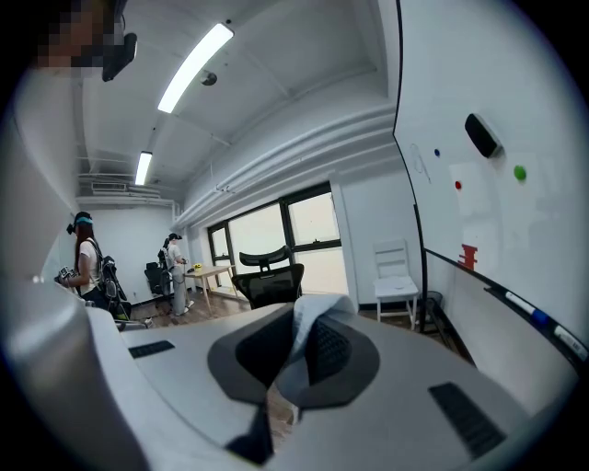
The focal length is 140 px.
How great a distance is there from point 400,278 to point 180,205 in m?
5.306

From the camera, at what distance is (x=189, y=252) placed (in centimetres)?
347.2

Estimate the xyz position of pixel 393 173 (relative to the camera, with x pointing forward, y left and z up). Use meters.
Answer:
(1.283, -1.044, 0.698)

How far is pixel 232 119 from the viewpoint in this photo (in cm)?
186.5

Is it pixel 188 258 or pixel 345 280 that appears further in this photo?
pixel 188 258

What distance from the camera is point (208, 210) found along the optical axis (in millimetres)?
2739

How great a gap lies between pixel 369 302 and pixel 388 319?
1.019 feet

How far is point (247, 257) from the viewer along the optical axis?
79.0 centimetres

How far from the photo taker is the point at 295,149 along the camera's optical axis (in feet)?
4.673

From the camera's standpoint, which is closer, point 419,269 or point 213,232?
point 419,269

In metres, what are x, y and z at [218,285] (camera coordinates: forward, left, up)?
(3.443, 2.240, -1.374)

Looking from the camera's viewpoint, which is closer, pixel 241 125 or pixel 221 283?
pixel 241 125

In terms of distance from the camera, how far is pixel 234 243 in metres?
3.046

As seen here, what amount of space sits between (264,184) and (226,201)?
1.021m

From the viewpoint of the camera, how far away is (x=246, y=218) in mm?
2797

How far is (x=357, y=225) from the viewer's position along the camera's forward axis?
5.012ft

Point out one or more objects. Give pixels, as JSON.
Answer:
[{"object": "pale grey-blue garment", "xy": [313, 315]}, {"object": "ceiling strip lights", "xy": [193, 69]}]

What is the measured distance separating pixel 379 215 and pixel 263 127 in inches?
85.97
